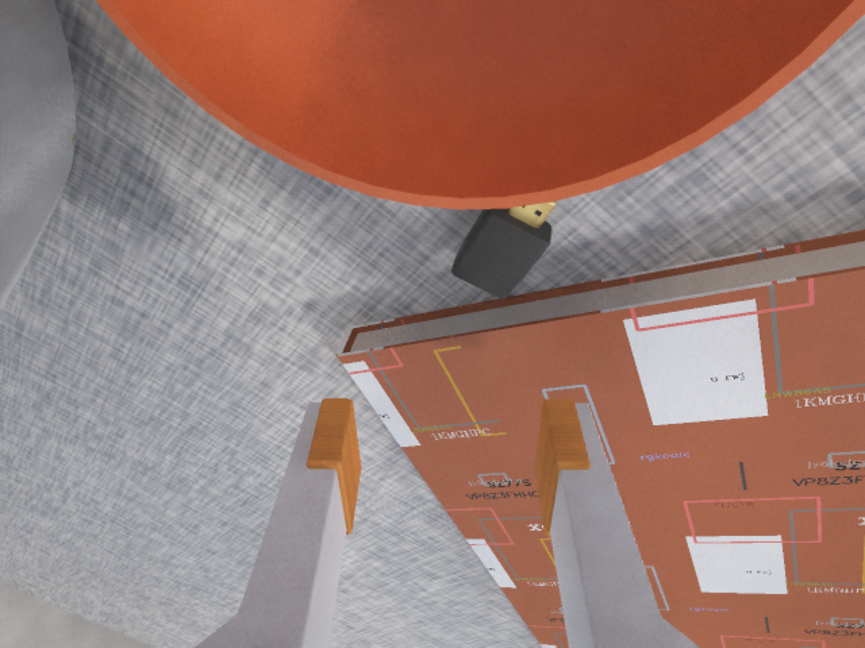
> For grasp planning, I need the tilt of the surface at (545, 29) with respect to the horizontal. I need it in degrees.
41
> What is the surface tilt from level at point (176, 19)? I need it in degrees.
79
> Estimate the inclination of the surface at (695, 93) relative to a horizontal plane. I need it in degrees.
78
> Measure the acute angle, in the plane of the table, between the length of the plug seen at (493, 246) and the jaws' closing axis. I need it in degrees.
65
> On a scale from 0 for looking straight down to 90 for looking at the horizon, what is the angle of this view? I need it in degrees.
45
